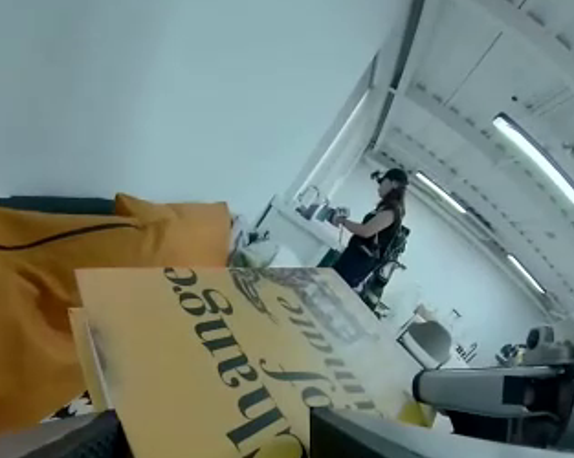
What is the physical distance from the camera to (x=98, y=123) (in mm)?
384

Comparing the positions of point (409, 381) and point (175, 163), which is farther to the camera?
point (175, 163)

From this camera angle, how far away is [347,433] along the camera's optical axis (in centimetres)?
6.5

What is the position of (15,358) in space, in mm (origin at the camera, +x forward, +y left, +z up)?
(164, 257, -118)

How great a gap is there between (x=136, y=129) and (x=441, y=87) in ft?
11.089

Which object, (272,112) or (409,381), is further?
(272,112)

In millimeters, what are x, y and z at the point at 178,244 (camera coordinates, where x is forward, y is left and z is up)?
(538, 220, -28)

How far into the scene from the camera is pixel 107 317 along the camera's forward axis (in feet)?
0.267

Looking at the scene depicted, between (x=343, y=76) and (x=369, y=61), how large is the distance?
19.55 inches

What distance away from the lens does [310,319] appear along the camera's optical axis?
14.3cm

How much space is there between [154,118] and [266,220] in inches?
49.81

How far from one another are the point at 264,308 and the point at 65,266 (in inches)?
10.34

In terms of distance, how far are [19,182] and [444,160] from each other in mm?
4861

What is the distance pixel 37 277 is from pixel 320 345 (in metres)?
0.285

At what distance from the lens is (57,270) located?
0.234m

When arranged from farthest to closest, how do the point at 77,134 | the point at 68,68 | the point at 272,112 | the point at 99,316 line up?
the point at 272,112
the point at 77,134
the point at 68,68
the point at 99,316

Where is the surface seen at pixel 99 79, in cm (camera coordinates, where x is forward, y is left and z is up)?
(34.4, 26.7, 24.3)

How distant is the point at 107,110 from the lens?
15.31 inches

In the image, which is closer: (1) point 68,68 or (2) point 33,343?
(2) point 33,343

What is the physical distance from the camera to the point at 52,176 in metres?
0.349

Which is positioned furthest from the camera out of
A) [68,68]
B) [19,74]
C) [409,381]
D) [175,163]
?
[175,163]

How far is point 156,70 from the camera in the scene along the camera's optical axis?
17.18 inches

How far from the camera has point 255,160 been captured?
112.0 centimetres
